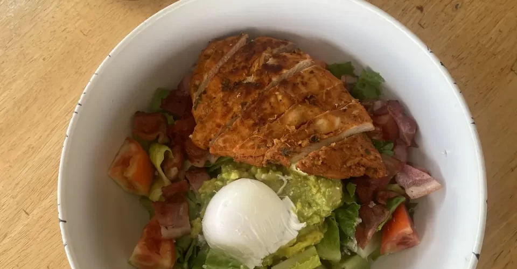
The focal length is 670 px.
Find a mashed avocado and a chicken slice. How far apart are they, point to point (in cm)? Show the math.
Mashed avocado: at (284, 184), depth ≈ 39.4 cm
Chicken slice: at (278, 105), depth ≈ 38.0 cm
Difference in the image plane ≈ 4.6 cm
Depth difference = 39.4 - 38.0 = 1.4 cm
Total distance = √(difference in the image plane² + depth difference²) = √(4.6² + 1.4²) = 4.8 cm
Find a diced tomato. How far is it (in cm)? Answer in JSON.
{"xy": [132, 168], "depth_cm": 40.1}
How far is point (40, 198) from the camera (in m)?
0.399
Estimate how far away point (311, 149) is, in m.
0.383
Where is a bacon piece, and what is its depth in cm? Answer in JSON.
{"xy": [402, 121], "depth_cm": 40.5}
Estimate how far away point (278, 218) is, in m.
0.387
